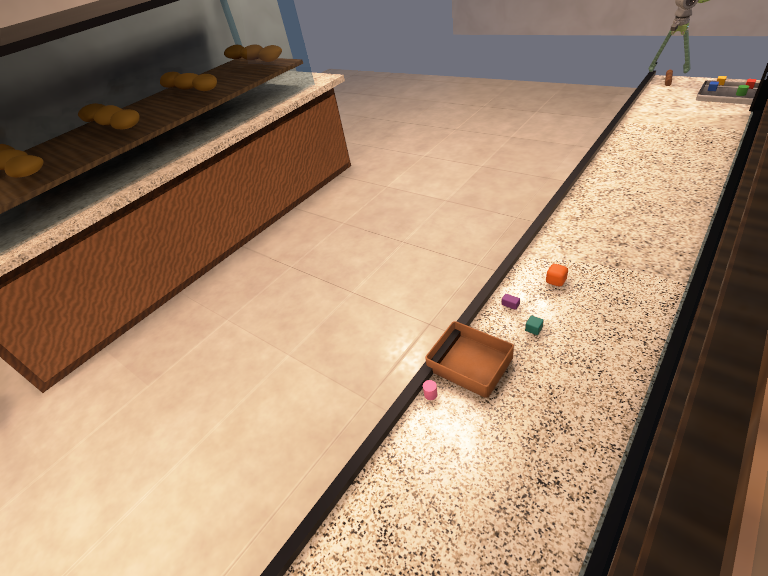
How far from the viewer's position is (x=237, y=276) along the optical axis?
3.256 metres

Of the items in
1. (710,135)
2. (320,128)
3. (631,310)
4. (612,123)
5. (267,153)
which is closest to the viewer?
(631,310)

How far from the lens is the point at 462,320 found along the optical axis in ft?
4.328

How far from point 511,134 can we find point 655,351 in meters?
3.512

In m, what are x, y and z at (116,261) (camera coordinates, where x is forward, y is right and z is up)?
(2.761, -1.676, 0.166)

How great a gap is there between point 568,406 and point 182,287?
2.899 metres

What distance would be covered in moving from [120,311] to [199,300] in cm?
48.4

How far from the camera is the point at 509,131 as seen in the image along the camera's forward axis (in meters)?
4.282

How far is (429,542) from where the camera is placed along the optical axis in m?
0.916

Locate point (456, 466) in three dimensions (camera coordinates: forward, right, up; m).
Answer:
(1.024, 0.168, -0.415)

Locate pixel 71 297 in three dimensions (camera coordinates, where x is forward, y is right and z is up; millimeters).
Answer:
(2619, -1857, -56)

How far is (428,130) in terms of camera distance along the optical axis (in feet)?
15.080

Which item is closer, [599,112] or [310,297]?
[310,297]

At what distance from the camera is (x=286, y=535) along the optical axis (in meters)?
1.857

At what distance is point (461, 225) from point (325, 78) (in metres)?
1.736

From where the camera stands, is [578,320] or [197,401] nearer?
[578,320]

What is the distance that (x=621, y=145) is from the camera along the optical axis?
6.445 ft

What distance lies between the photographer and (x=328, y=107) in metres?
3.763

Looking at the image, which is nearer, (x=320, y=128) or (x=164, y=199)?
(x=164, y=199)

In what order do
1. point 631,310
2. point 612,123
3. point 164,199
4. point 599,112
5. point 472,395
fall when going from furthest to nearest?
point 599,112 → point 164,199 → point 612,123 → point 631,310 → point 472,395

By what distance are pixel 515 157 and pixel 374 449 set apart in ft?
11.235

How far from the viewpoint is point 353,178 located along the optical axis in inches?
160.86

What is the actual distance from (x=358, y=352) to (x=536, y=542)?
5.622 feet
